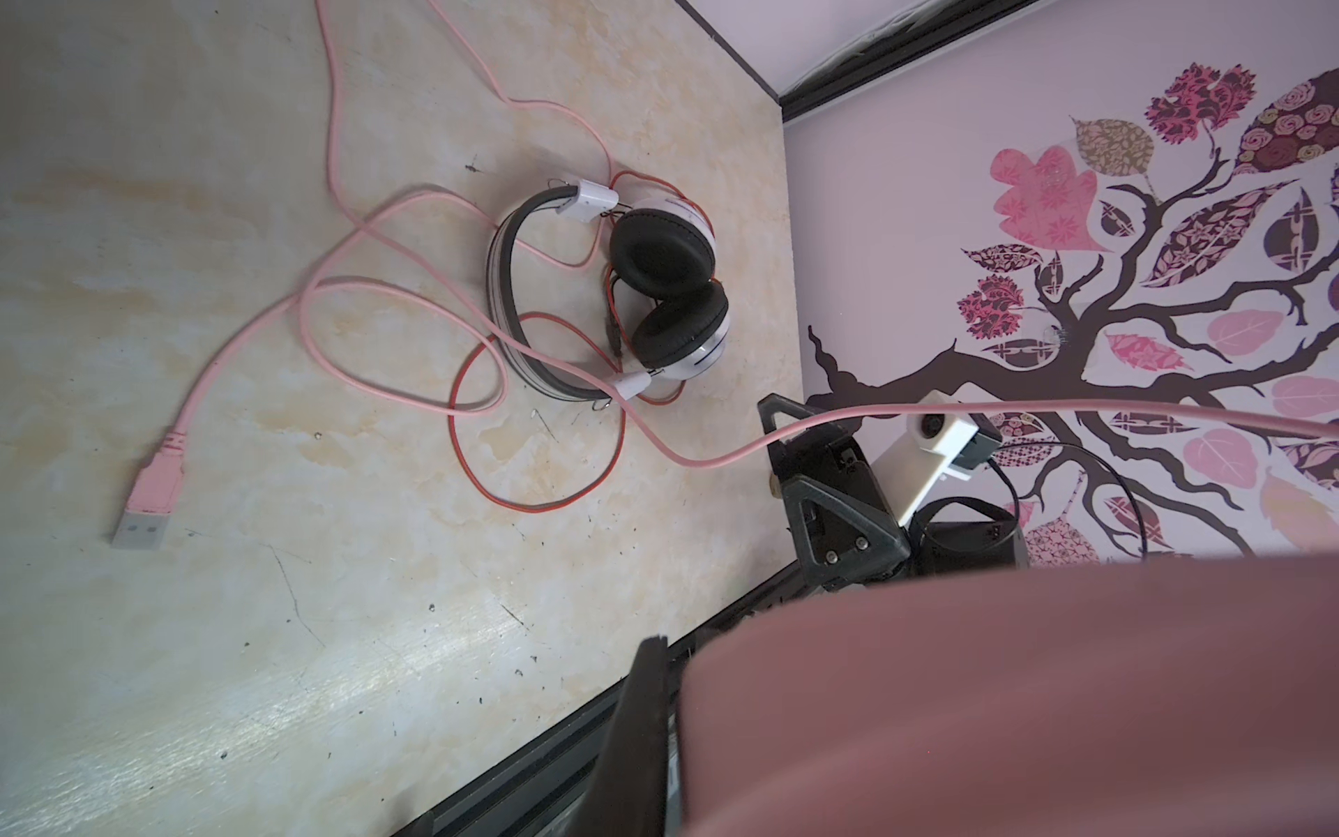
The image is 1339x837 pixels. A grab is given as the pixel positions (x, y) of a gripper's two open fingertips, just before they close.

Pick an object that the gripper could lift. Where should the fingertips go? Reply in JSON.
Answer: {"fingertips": [[457, 331], [524, 318]]}

